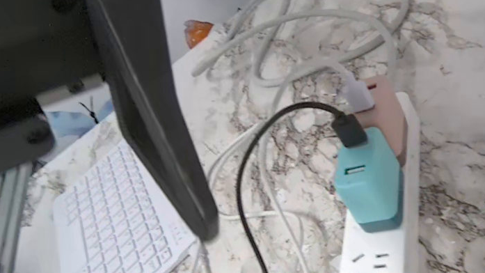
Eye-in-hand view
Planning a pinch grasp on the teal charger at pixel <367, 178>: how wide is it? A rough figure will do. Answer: I'd say 4 cm.
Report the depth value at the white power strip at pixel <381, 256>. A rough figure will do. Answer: Roughly 27 cm from the viewpoint.
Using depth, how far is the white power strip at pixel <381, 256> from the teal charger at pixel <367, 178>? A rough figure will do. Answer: Best guess: 5 cm.
